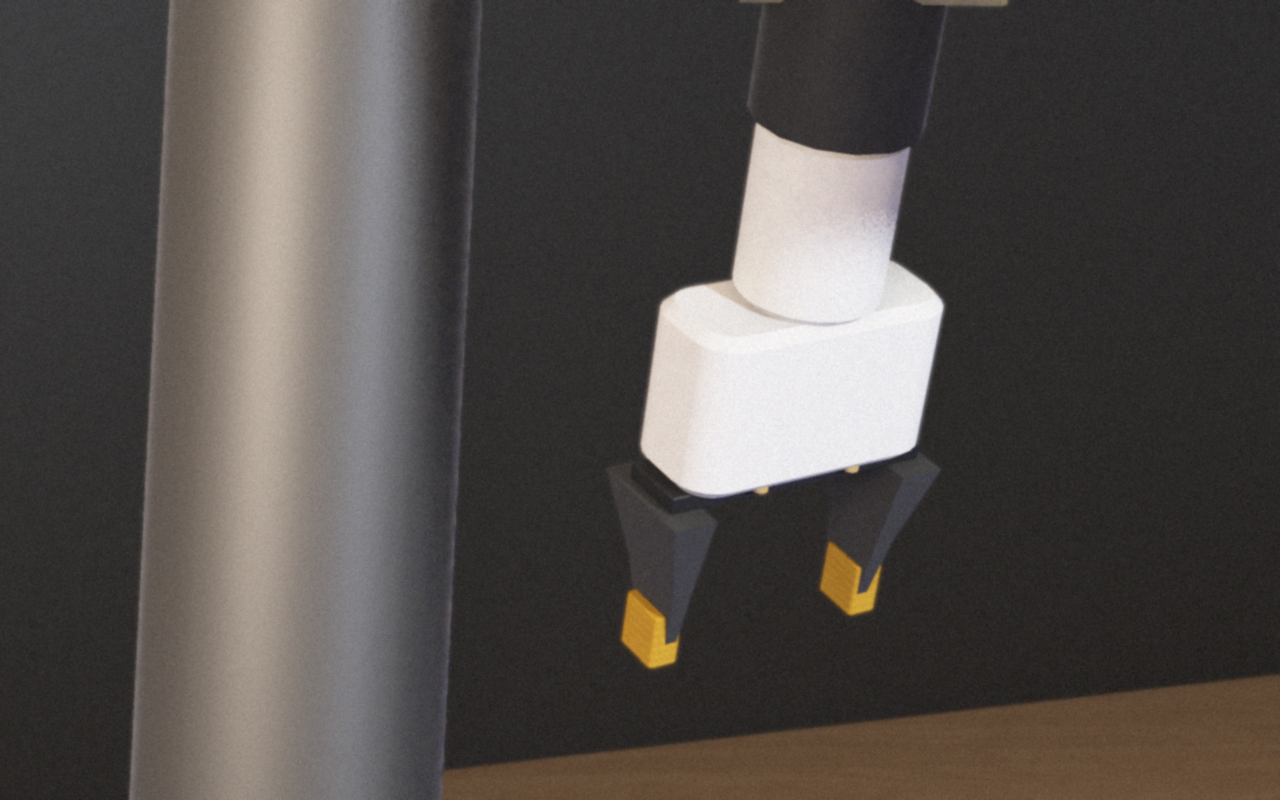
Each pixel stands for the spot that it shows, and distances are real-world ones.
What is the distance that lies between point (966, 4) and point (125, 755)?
3430 mm

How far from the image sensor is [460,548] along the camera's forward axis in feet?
13.492

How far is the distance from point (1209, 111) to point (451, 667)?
1607 millimetres

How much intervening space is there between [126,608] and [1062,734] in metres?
1.562

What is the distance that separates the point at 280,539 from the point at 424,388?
1.33 inches

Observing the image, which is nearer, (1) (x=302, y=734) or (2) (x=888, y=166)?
(1) (x=302, y=734)

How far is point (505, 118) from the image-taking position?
4.021 metres

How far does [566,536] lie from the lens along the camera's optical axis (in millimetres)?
4177

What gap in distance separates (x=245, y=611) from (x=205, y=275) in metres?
0.053

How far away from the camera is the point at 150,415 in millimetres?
430

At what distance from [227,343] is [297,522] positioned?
3.0cm

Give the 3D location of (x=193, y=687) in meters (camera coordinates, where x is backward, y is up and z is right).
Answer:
(-0.413, -0.045, -0.070)

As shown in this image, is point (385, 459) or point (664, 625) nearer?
point (385, 459)

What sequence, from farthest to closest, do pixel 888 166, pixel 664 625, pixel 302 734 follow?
1. pixel 664 625
2. pixel 888 166
3. pixel 302 734

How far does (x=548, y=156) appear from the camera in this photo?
405.8 cm

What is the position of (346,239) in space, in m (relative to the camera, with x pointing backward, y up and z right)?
(-0.411, 0.025, -0.046)

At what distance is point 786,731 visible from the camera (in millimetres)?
4385

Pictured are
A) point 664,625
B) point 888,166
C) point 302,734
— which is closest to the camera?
point 302,734

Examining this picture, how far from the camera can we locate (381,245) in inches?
16.29

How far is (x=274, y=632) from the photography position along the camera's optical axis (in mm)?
410

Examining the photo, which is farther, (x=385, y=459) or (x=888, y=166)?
(x=888, y=166)

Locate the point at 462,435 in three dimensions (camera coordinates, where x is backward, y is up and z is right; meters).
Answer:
(-4.082, -0.055, -0.276)

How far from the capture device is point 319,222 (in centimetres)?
41.0
